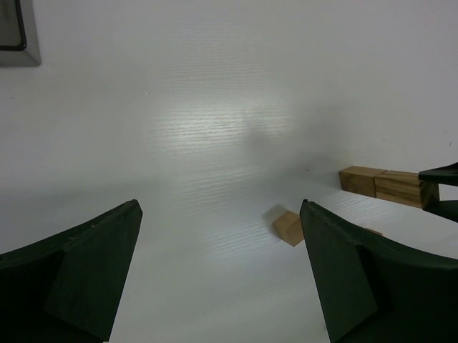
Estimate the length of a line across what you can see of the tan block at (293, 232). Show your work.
True size ≈ 4.0 cm
Endpoints: (282, 215), (300, 242)
Size in pixels = √((300 − 282)² + (242 − 215)²) = 32 px
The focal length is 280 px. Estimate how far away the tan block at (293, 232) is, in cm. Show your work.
Distance = focal length × true size ÷ size in pixels = 280 × 4.0 ÷ 32 = 35.0 cm
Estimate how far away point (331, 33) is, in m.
0.372
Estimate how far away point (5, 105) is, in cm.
24.7
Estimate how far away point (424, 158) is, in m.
0.474
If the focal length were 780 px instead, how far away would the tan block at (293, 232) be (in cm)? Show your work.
Distance = focal length × true size ÷ size in pixels = 780 × 4.0 ÷ 32 = 97.5 cm
